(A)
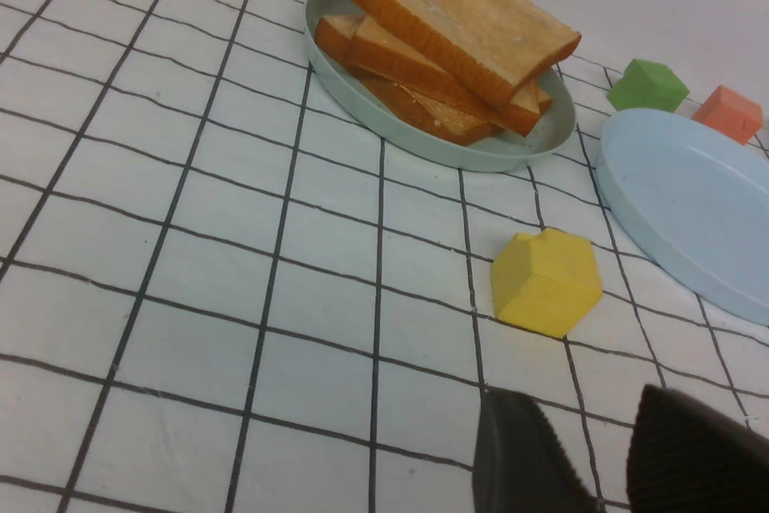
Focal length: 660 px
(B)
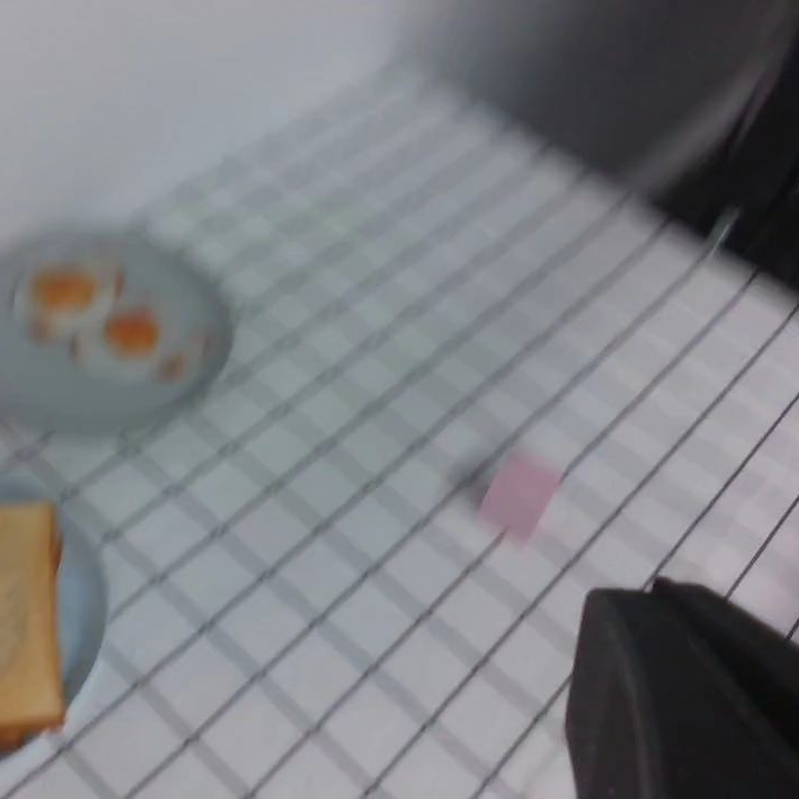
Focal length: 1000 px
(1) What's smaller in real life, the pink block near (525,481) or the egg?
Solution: the pink block
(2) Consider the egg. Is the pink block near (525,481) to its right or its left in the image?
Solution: right
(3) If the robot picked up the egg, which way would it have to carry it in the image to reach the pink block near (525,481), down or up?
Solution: down
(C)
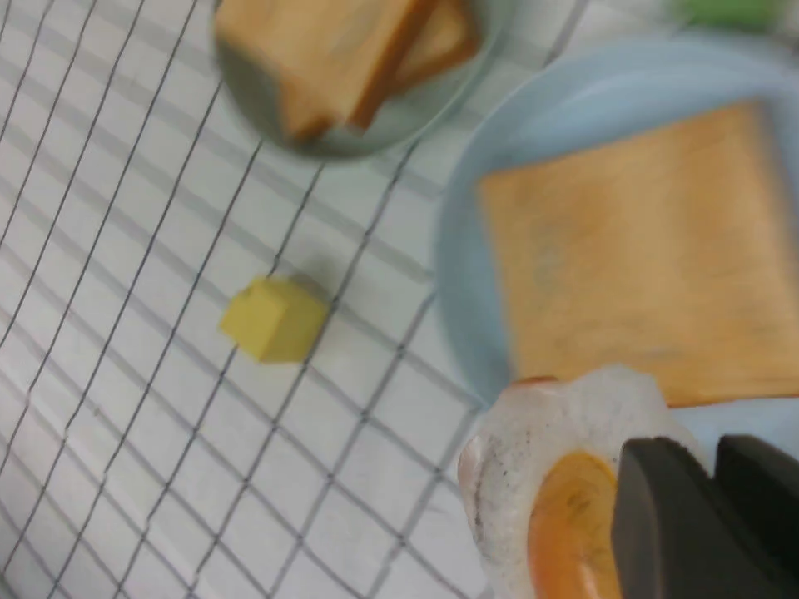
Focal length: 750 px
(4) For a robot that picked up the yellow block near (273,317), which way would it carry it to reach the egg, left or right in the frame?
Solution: right
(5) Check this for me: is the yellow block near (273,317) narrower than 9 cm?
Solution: yes
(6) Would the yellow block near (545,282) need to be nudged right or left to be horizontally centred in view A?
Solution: left
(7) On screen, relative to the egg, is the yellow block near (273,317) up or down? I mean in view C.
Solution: up
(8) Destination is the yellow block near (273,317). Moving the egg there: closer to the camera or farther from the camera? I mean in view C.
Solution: farther
